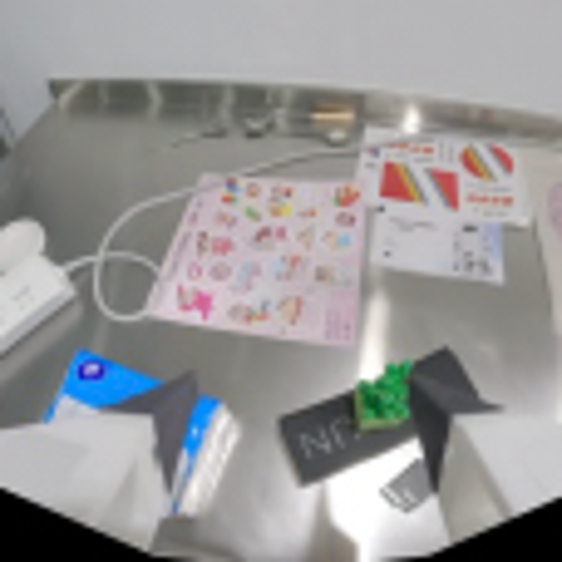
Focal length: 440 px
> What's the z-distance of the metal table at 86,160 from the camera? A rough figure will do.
It's 58 centimetres away.
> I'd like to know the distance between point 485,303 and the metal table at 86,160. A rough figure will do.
They're about 56 centimetres apart.
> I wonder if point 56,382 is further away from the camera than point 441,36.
No
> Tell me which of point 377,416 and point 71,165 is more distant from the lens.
The more distant is point 71,165.
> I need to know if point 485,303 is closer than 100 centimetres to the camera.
Yes
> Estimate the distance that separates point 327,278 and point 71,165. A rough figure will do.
It comes to 42 centimetres.
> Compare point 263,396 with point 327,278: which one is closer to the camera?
Point 263,396 sits closer.
